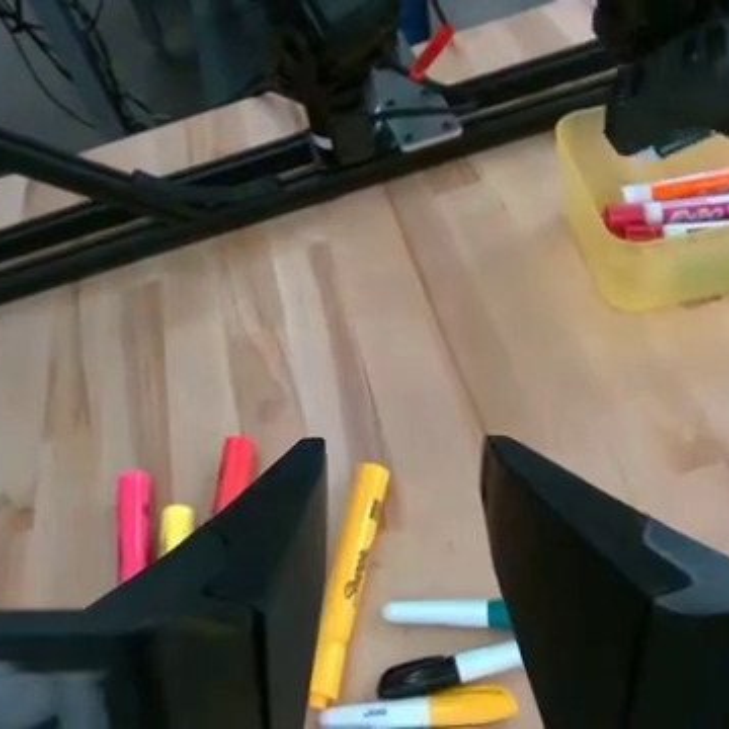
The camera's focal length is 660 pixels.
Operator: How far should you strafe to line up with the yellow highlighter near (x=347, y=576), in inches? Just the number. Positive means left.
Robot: +0.5
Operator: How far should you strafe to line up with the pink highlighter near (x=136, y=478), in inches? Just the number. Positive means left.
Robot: +5.4
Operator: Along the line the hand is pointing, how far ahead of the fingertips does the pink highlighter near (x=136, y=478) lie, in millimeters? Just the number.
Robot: 237
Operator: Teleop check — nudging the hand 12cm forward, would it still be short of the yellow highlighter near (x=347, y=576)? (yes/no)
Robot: Yes
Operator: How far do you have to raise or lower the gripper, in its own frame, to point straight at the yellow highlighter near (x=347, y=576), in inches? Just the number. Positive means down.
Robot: +6.2
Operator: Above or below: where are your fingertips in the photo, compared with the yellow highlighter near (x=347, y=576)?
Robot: Above
